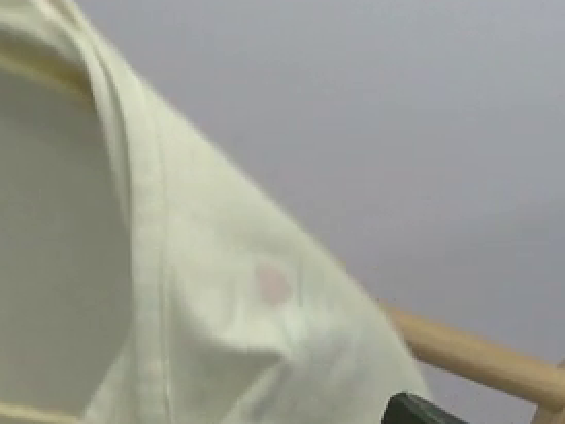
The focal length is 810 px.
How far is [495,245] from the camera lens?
74.4 centimetres

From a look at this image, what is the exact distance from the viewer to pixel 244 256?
9.28 inches

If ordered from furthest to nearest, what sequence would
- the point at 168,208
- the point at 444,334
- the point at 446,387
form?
the point at 446,387
the point at 444,334
the point at 168,208

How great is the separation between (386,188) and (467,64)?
0.127m

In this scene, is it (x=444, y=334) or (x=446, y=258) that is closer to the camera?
(x=444, y=334)

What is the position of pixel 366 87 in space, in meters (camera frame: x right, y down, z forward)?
(0.073, -0.112, 0.776)

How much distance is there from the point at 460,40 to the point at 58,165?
0.579 metres

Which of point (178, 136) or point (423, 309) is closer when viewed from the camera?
point (178, 136)

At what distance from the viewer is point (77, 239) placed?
0.254m

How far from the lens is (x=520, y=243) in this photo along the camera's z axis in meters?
0.742

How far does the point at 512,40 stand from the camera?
75.9cm

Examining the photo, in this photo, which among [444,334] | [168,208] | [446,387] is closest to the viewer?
[168,208]

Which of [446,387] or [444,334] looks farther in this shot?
[446,387]

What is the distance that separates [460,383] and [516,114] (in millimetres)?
241

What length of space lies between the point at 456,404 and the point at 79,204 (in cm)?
56.6

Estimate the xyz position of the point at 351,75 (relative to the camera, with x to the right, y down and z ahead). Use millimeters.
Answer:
(61, -124, 779)

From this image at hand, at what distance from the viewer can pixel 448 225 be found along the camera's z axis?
0.753 metres

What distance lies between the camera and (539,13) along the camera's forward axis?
2.486 feet

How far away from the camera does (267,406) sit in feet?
0.715

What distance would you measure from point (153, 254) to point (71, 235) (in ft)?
0.163

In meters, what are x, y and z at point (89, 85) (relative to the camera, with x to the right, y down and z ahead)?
(-0.056, -0.036, 0.233)

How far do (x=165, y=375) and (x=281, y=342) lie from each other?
0.108 ft

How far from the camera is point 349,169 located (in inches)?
30.39
